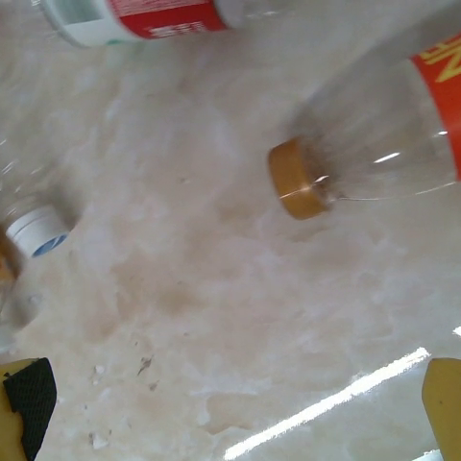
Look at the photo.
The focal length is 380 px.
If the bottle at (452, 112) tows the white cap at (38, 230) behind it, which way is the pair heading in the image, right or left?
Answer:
Right.
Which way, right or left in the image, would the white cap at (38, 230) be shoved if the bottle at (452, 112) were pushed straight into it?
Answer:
Left.
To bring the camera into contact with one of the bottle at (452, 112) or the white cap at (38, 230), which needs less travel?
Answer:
The bottle.
